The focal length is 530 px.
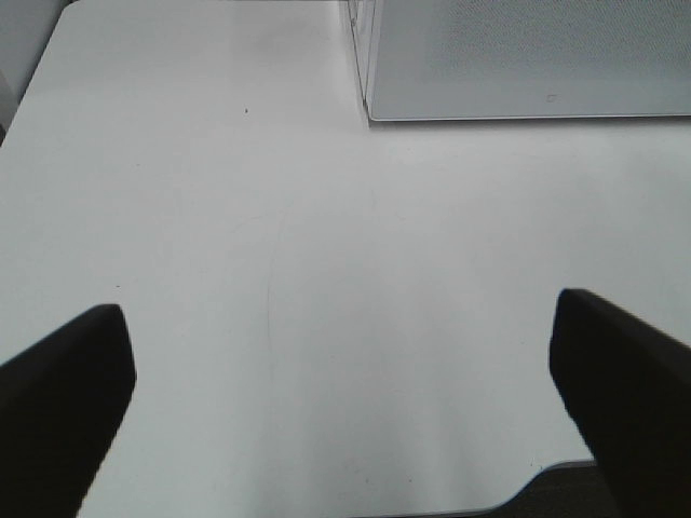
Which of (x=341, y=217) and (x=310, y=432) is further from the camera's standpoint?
(x=341, y=217)

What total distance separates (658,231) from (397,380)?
0.270 meters

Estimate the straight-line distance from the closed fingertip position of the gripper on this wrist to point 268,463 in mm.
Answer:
244

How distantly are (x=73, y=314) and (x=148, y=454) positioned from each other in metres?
0.124

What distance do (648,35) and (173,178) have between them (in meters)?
0.434

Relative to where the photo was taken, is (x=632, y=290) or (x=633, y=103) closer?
(x=632, y=290)

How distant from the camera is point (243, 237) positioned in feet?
1.450

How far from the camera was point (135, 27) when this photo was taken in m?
0.628

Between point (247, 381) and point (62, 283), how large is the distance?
168 millimetres

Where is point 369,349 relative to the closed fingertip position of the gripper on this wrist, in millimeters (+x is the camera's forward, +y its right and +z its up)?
(263, 19, -50)

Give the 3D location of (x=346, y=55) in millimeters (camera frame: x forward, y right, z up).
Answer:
(609, 3, 205)

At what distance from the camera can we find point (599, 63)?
0.484 meters

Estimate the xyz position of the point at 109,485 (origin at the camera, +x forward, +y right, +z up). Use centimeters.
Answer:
(32.3, -14.0, -15.0)

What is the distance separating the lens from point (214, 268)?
0.423 m

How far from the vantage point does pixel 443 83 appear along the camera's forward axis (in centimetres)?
48.9

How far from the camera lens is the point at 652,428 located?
91mm

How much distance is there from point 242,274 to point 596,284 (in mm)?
280

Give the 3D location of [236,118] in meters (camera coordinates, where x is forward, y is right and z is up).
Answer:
(0.536, -0.107, 0.118)

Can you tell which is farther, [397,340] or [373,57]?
[373,57]

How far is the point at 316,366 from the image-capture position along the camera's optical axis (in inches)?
14.73

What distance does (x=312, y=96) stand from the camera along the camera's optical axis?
56.2 centimetres

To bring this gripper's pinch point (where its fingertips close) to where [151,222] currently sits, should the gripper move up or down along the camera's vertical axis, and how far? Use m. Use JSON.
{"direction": "up", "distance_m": 0.042}

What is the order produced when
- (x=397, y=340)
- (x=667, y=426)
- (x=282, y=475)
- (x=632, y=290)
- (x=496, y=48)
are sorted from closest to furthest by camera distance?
(x=667, y=426) → (x=282, y=475) → (x=397, y=340) → (x=632, y=290) → (x=496, y=48)

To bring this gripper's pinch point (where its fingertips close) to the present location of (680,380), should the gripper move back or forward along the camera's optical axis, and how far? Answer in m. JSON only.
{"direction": "back", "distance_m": 0.037}

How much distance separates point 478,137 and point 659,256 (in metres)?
0.190

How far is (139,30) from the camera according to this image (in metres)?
0.625

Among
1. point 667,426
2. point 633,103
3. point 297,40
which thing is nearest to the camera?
point 667,426
